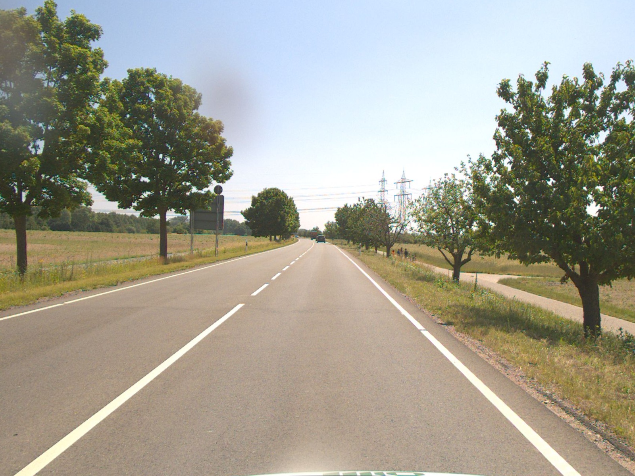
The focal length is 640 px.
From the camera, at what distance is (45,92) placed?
19575 millimetres

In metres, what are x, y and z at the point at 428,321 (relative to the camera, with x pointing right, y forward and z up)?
(2.01, 11.50, -1.44)

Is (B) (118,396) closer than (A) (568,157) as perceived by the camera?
Yes

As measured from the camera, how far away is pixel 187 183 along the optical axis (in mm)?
36258

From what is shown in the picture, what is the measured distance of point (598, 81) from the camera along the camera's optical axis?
13.5m

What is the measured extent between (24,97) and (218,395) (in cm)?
1806

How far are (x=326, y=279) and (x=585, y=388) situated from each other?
1595cm

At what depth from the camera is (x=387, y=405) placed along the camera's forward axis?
5813 millimetres

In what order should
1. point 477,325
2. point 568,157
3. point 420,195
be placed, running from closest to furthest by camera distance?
1. point 477,325
2. point 568,157
3. point 420,195

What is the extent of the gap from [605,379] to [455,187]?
21.0m

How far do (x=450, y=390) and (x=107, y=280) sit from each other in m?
16.4

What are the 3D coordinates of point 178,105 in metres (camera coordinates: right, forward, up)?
(-7.49, 34.77, 6.80)

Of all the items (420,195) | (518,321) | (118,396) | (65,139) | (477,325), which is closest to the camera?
(118,396)

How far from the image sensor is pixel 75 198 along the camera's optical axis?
22042 mm

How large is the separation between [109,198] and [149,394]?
99.3 feet

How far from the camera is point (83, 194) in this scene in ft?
79.8

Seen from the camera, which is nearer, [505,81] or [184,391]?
[184,391]

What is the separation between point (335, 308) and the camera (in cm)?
1368

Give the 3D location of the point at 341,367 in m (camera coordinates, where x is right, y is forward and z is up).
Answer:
(0.28, 7.57, -1.45)

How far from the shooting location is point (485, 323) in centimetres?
1182

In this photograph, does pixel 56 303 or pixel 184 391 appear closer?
pixel 184 391

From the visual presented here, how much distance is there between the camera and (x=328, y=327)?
10.8m

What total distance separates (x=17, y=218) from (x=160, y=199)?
1345 cm
